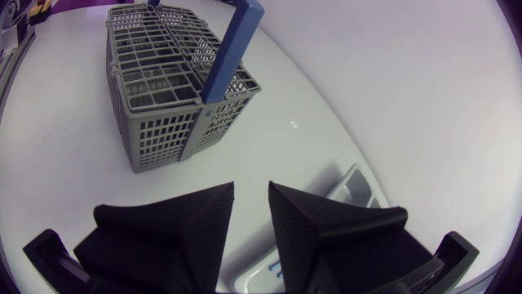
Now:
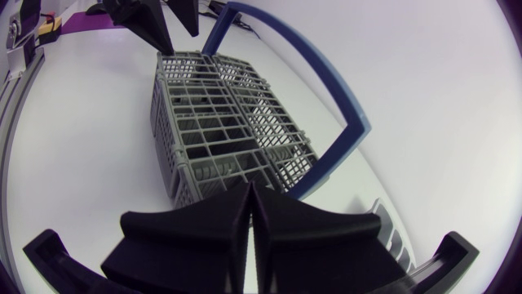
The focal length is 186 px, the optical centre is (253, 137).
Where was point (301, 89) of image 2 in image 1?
[279, 59]
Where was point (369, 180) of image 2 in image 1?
[348, 149]
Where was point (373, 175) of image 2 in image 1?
[353, 144]
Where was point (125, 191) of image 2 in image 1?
[96, 141]
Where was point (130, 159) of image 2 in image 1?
[104, 113]
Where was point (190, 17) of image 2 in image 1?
out of view
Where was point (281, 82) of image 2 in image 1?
[259, 51]
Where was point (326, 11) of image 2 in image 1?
out of view
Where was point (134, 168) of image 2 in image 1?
[106, 121]
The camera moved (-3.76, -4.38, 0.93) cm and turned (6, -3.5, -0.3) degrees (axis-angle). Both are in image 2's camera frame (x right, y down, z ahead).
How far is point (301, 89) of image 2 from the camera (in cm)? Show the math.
In image 1: (279, 59)
Lens distortion: too large to triangulate
Estimated depth ≈ 64.6 cm
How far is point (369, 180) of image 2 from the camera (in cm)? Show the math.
In image 1: (348, 149)
Lens distortion: too large to triangulate
Estimated depth ≈ 48.1 cm
